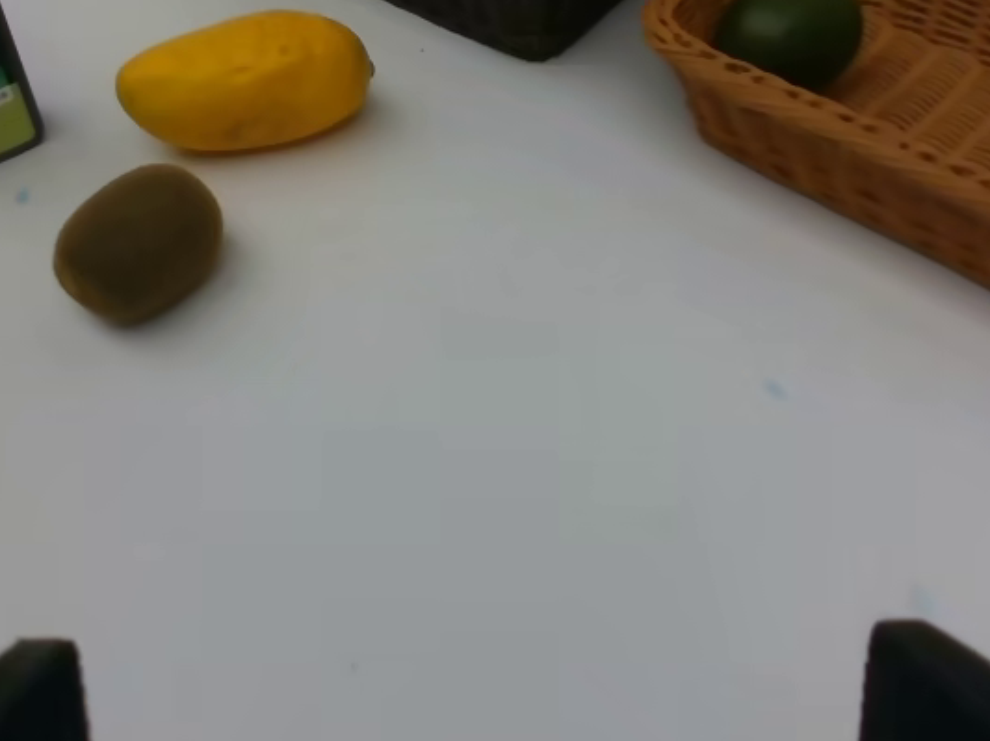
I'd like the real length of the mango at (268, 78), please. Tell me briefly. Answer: Best guess, 4.5in.
